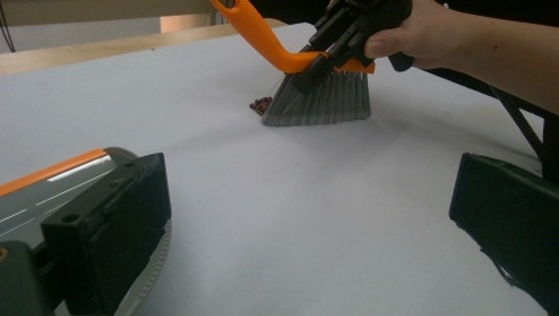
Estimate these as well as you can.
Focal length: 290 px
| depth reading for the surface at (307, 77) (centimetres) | 28.7 |
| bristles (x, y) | (323, 102) |
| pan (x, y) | (40, 198) |
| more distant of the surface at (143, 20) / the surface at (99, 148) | surface at (143, 20) |
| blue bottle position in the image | No blue bottle in view. |
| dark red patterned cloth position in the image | Not visible. |
